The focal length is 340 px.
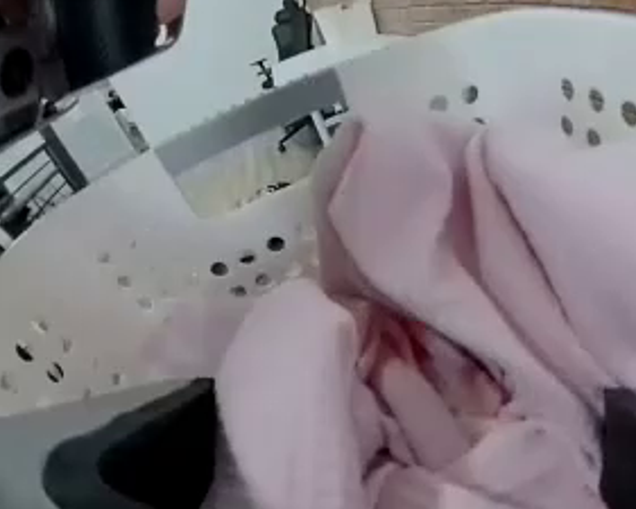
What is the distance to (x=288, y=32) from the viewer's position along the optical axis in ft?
9.65

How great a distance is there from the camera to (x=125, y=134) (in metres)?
3.74

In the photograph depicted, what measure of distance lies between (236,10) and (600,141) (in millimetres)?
4140

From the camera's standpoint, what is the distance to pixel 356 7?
59.71 inches

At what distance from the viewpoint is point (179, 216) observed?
0.15 meters

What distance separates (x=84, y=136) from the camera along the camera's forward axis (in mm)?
3736

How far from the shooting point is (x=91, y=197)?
0.14 meters

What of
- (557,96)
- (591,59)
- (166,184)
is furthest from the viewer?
(166,184)

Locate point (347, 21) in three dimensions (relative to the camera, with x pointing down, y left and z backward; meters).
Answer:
(-1.210, -0.107, -1.556)

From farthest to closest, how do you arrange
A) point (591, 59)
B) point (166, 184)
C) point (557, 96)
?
point (166, 184) → point (557, 96) → point (591, 59)

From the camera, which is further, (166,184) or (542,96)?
(166,184)

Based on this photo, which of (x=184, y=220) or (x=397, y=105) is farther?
(x=184, y=220)

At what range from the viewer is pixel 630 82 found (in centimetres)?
6.6

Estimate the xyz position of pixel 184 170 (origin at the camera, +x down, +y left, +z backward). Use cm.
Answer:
(-3.4, 5.7, -14.2)

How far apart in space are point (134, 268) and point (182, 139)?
0.07 meters

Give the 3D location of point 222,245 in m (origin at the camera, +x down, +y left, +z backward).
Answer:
(-0.004, 0.044, -0.161)

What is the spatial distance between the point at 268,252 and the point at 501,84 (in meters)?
0.13

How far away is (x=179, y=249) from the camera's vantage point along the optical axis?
0.16 meters

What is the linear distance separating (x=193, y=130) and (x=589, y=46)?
0.489ft

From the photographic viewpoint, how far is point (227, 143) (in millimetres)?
139

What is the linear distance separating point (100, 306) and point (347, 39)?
1.85m

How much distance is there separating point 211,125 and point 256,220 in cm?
4.5

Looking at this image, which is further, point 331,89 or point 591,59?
point 331,89
